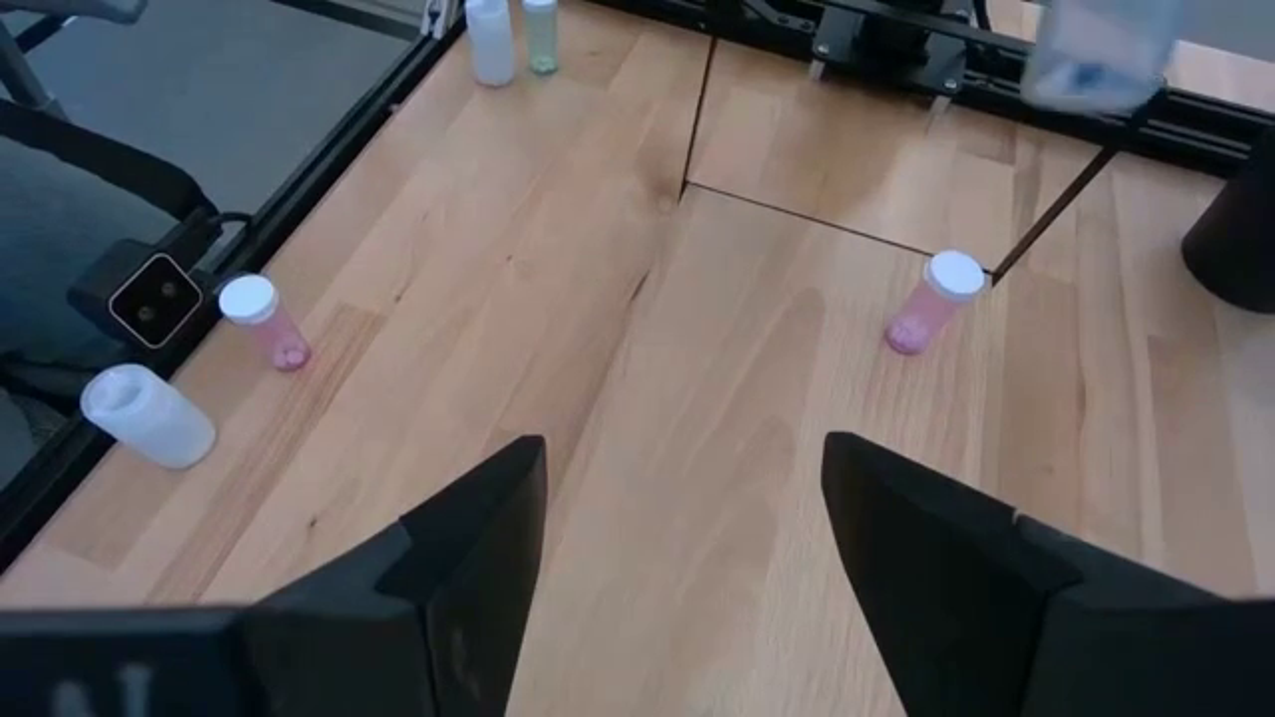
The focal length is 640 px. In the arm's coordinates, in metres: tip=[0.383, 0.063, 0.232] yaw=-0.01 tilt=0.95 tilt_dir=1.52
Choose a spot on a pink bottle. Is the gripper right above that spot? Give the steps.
Pink bottle: pixel (931, 301)
Spot straight below the gripper: (635, 652)
Error right in the picture ~ 0.144 m
Error up in the picture ~ 0.156 m
Picture right, in the arm's axes = (cos(yaw), sin(yaw)) = (cos(-0.01), sin(-0.01)) = (1.000, -0.010)
Picture up, in the arm's axes = (-sin(yaw), cos(yaw)) = (0.010, 1.000)
Move = error right * picture right + error up * picture up = 0.144 * (1.000, -0.010) + 0.156 * (0.010, 1.000) = (0.146, 0.155) m
New position = tip + move = (0.383, 0.063) + (0.146, 0.155) = (0.529, 0.218) m
Length of the move = sqrt(0.146**2 + 0.155**2) = 0.213 m
Lined up (within 0.02 m)? 0.213 >= 0.02, so no
